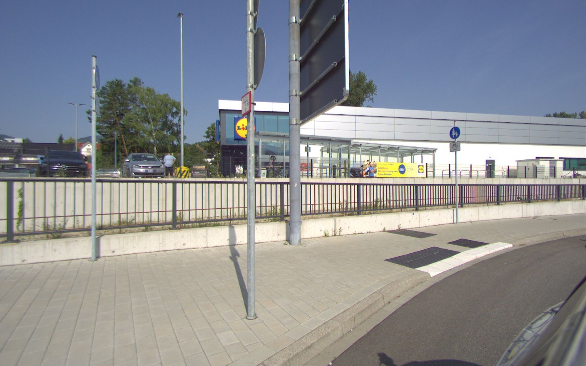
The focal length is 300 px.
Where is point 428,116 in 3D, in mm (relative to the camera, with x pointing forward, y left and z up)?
(30908, -14228, 6195)

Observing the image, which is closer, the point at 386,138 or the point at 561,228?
the point at 561,228

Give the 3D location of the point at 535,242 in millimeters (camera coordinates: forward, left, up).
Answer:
(7532, -6122, -1516)

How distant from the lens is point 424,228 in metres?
9.04

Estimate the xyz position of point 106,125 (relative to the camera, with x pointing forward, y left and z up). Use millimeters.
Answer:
(65511, 39515, 11173)

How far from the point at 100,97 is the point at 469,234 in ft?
29.4

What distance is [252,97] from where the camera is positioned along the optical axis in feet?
10.1

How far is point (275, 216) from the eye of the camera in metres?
7.06

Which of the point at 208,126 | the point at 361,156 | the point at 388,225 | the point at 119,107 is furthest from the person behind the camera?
the point at 208,126

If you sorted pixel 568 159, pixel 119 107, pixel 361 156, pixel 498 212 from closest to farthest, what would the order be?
pixel 498 212
pixel 361 156
pixel 568 159
pixel 119 107

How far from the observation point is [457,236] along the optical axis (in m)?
7.90

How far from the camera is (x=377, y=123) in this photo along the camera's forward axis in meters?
29.8

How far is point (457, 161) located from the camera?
3191 cm

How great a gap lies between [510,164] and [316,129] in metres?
22.4

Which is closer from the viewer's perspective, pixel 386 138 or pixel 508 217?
pixel 508 217

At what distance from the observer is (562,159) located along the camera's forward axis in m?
30.4

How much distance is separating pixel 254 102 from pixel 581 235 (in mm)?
10493

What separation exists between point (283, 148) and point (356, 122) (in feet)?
45.0

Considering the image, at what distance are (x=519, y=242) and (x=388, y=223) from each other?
122 inches

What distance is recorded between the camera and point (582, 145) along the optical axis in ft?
116

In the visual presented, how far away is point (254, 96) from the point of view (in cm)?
310

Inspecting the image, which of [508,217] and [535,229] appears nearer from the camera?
[535,229]

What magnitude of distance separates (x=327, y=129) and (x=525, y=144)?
75.7ft
